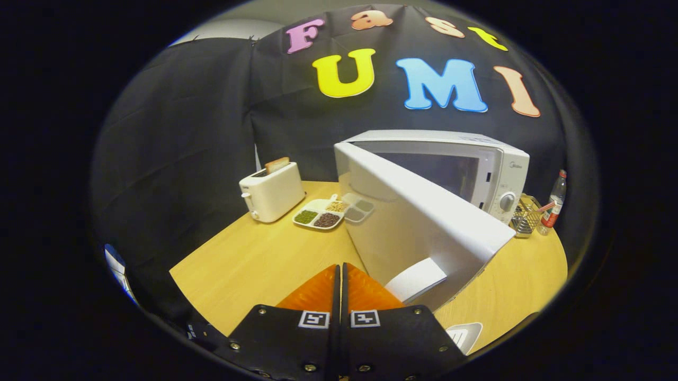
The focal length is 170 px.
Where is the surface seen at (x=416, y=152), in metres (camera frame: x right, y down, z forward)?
(0.131, -0.092, 0.284)

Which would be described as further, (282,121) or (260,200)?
(282,121)

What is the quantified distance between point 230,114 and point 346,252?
0.94m

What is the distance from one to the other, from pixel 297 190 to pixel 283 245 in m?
0.28

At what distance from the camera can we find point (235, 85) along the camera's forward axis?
609 millimetres

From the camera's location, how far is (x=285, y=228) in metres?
0.51

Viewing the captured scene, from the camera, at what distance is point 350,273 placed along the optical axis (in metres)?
0.13

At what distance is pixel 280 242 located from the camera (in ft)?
1.47

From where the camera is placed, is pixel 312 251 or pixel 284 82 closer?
pixel 312 251

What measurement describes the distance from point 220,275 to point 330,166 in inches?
27.25

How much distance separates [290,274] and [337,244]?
0.474 feet

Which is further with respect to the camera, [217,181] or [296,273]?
[217,181]

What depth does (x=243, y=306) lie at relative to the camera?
23.7 centimetres

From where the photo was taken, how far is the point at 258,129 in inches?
32.87

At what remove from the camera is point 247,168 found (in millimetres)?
879

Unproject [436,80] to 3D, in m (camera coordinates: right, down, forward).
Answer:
(0.368, -0.530, 0.453)

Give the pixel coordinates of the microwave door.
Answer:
(418, 222)

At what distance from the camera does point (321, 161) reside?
32.55 inches
